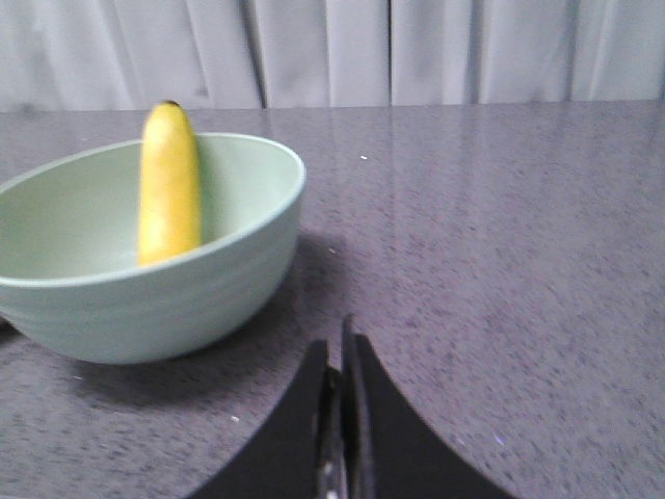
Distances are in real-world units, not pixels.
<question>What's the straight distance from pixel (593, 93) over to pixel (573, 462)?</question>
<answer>0.568 metres.</answer>
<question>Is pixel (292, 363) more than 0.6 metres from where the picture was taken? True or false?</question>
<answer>False.</answer>
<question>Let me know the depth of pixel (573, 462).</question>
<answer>0.233 metres.</answer>
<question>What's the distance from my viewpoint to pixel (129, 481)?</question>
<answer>0.244 metres.</answer>
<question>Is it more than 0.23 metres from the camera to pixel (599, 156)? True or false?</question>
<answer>True.</answer>
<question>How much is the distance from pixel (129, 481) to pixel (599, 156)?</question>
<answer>0.496 metres.</answer>
